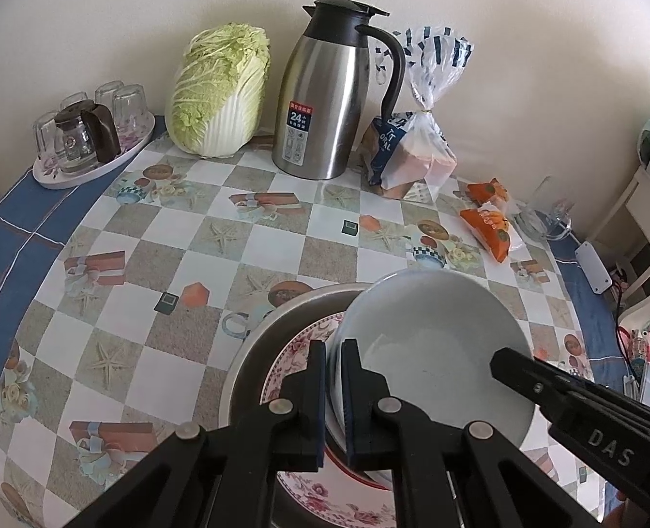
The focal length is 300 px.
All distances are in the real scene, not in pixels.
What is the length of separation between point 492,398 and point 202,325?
252 mm

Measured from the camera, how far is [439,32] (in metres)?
0.294

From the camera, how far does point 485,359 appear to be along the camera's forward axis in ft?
0.477

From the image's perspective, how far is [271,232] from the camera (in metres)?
0.358

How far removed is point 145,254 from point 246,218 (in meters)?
0.134

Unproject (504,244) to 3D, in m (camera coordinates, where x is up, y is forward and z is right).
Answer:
(0.033, 0.401, 0.279)

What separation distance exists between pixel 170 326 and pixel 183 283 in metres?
0.051

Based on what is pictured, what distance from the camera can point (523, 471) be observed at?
0.150ft

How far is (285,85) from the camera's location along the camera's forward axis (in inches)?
14.19

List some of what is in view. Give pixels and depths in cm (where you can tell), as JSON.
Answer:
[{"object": "white bowl", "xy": [432, 351], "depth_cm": 15.2}, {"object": "napa cabbage", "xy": [218, 89], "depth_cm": 32.3}, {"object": "clear bag", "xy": [415, 152]}, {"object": "small oval tray", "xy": [87, 166], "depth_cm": 35.8}, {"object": "steel thermos jug", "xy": [325, 99], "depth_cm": 35.6}, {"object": "table", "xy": [103, 288], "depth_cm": 26.1}]

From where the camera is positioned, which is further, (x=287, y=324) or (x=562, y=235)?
(x=562, y=235)

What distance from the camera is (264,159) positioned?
18.10 inches

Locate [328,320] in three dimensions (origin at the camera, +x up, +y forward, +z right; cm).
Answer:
(-4.6, 23.7, 0.3)

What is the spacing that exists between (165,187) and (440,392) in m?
0.416

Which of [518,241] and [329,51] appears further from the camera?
[518,241]

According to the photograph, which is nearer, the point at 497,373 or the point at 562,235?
the point at 497,373

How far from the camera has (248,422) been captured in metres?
0.071

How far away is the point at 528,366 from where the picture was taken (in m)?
0.117
